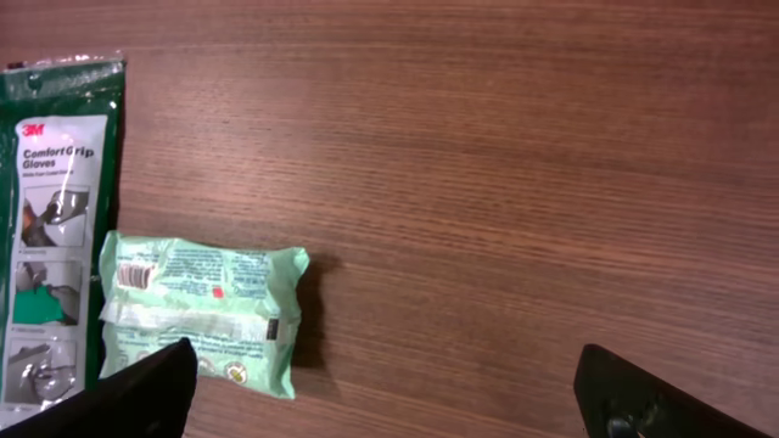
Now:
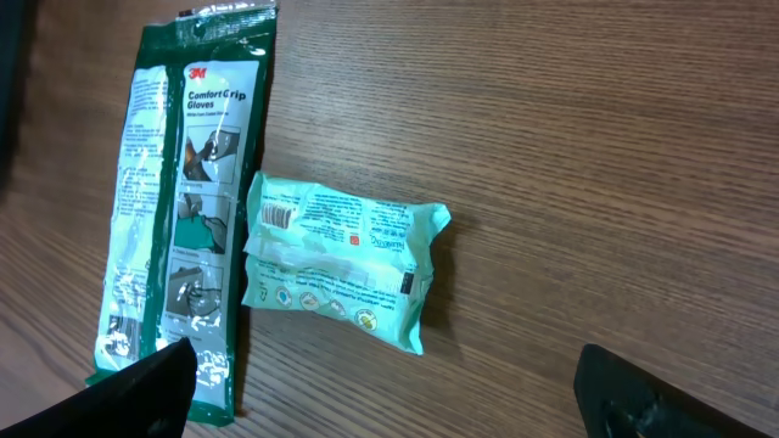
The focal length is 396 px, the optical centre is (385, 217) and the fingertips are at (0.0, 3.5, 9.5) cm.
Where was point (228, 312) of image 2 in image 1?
[85, 389]
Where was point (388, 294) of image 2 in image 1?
[255, 343]
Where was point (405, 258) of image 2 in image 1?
[269, 304]
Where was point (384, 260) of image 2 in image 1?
[248, 309]
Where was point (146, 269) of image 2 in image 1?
out of view
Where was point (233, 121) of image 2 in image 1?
[79, 179]
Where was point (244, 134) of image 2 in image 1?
[94, 192]
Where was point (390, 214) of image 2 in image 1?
[249, 263]
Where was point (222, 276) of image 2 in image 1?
[75, 350]
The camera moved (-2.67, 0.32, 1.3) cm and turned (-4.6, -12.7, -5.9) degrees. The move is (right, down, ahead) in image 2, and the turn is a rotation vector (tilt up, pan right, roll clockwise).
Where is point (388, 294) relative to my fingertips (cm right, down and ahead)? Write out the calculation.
In image 1: (255, 343)
Lens distortion: small
Corrected for the turn = (255, 343) rotated by (4.6, 12.7, 5.9) degrees = (339, 295)
Shift in x = 339 - 388 = -49 px
Pixels from centre = 339 - 385 = -46 px
Depth = (focal length * move right - pixels from centre * move ahead) / shift = (396 * (-2.67) - (-46) * 1.3) / (-49) = (-1057.32 - (-59.8)) / (-49) = -997.52 / (-49) = 20.4 cm
Right of the camera = (x - centre x) * depth / focal length = (388 - 385) * 20.4 / 396 = 0.2 cm
Down from the camera = (y - centre y) * depth / focal length = (294 - 217) * 20.4 / 396 = 4.0 cm
From the fingertips = (right, down, depth) - fingertips = (0.2, 4.0, 20.4) - (0.0, 3.5, 9.5) = (0.2, 0.5, 10.9) cm
Between the fingers? no
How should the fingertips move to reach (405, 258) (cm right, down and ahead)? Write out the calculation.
In image 1: (269, 304)
Lens distortion: small
Corrected for the turn = (269, 304) rotated by (4.6, 12.7, 5.9) degrees = (354, 261)
Shift in x = 354 - 405 = -51 px
Pixels from centre = 354 - 385 = -31 px
Depth = (focal length * move right - pixels from centre * move ahead) / shift = (396 * (-2.67) - (-31) * 1.3) / (-51) = (-1057.32 - (-40.3)) / (-51) = -1017.02 / (-51) = 19.9 cm
Right of the camera = (x - centre x) * depth / focal length = (405 - 385) * 19.9 / 396 = 1.0 cm
Down from the camera = (y - centre y) * depth / focal length = (258 - 217) * 19.9 / 396 = 2.1 cm
From the fingertips = (right, down, depth) - fingertips = (1.0, 2.1, 19.9) - (0.0, 3.5, 9.5) = (1.0, -1.4, 10.4) cm
Between the fingers? no
